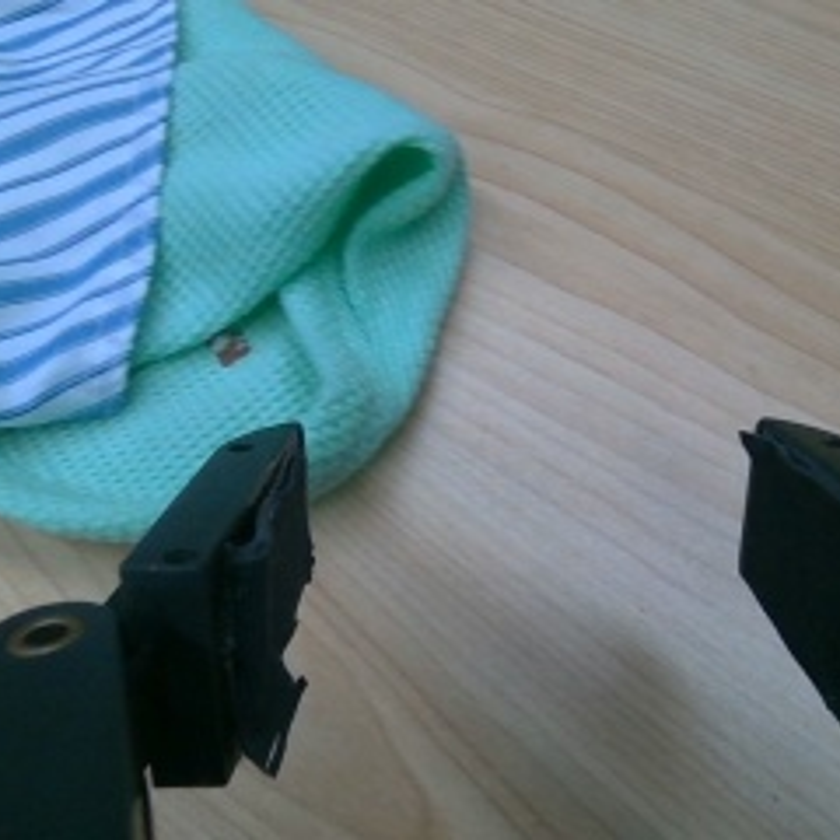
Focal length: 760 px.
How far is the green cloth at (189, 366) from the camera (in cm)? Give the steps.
True size ≈ 10.3 cm
Edge pixels: (77, 535), (375, 91)
Apparent size = √((375 - 77)² + (535 - 91)²) = 535 px
Depth = focal length · true size / apparent size = 760 · 10.3 / 535 = 14.6 cm
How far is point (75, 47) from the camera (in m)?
0.17
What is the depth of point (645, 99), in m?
0.19
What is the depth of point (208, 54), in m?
0.16
